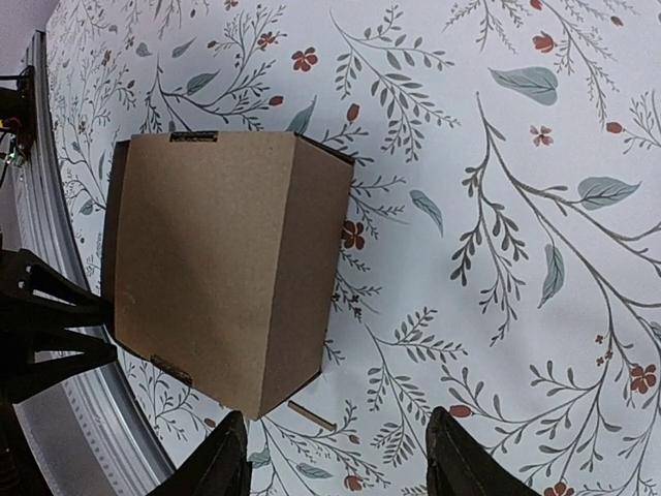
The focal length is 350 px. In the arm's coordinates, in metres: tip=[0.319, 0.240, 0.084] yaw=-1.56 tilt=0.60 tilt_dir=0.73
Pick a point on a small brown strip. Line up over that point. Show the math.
Small brown strip: at (324, 424)
Where the gripper would land: (400, 354)
Offset right in the picture ≈ -0.043 m
Offset up in the picture ≈ -0.047 m
Picture right, in the arm's axes = (cos(yaw), sin(yaw)) = (cos(-1.56), sin(-1.56)) = (0.011, -1.000)
Picture up, in the arm's axes = (-sin(yaw), cos(yaw)) = (1.000, 0.011)
Move = offset right * picture right + offset up * picture up = -0.043 * (0.011, -1.000) + (-0.047) * (1.000, 0.011) = (-0.047, 0.042) m
Goal = tip + move = (0.319, 0.240) + (-0.047, 0.042) = (0.272, 0.282) m
Length of the move = sqrt((-0.047)^2 + 0.042^2) = 0.063 m
Lined up to begin with (within 0.02 m)? 0.063 >= 0.02, so no
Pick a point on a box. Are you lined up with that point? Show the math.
Box: at (225, 221)
Where the gripper would land: (400, 354)
Offset right in the picture ≈ -0.050 m
Offset up in the picture ≈ 0.064 m
Picture right, in the arm's axes = (cos(yaw), sin(yaw)) = (cos(-1.56), sin(-1.56)) = (0.011, -1.000)
Picture up, in the arm's axes = (-sin(yaw), cos(yaw)) = (1.000, 0.011)
Move = offset right * picture right + offset up * picture up = -0.050 * (0.011, -1.000) + 0.064 * (1.000, 0.011) = (0.063, 0.051) m
Goal = tip + move = (0.319, 0.240) + (0.063, 0.051) = (0.382, 0.291) m
Length of the move = sqrt(0.063^2 + 0.051^2) = 0.081 m
Lined up (within 0.02 m)? 0.081 >= 0.02, so no
